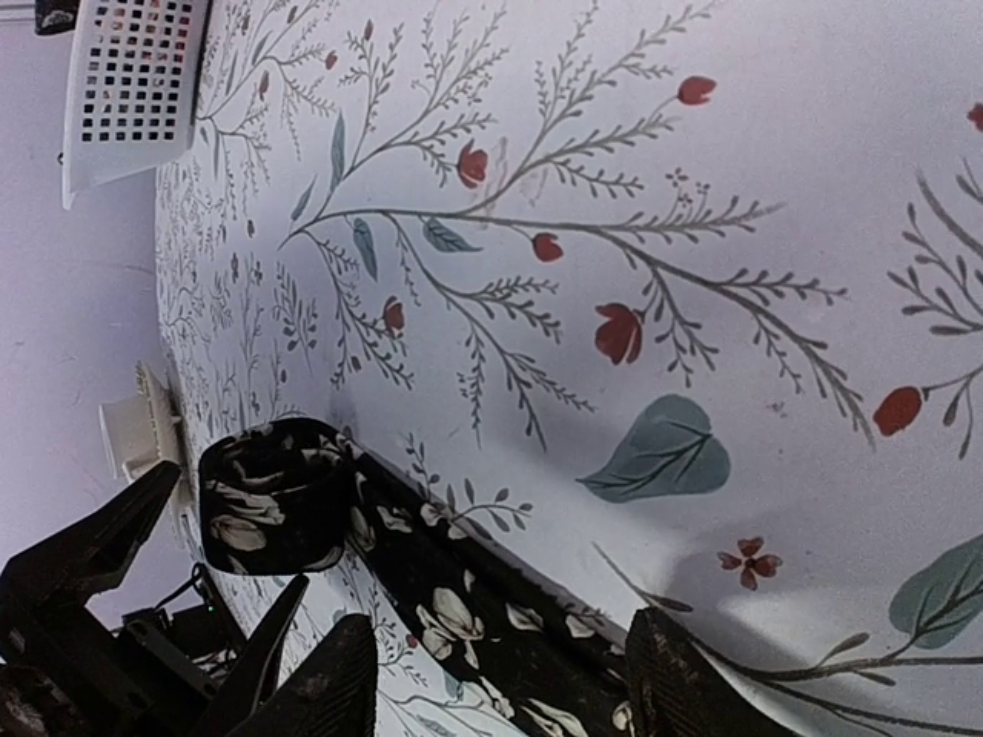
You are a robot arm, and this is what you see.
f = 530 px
* **distance camera to the flat strip located at 492,614:** 123 millimeters.
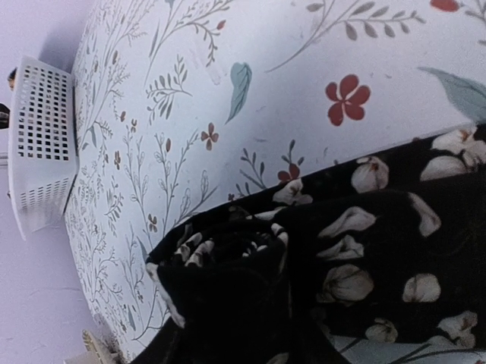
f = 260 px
* **distance camera to the white basket located at 42,144:** 280 millimeters.
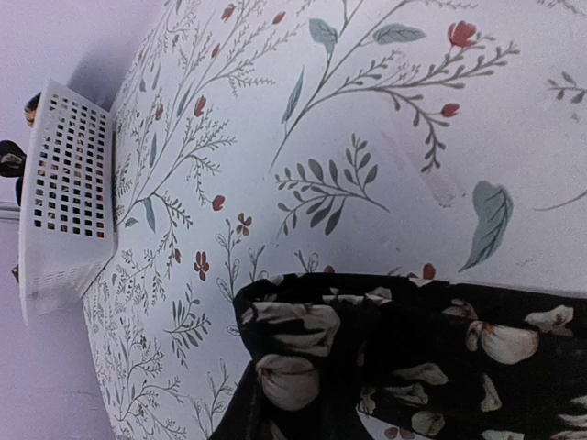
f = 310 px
* **distance camera to the white basket located at 69,192:** 255 millimeters.
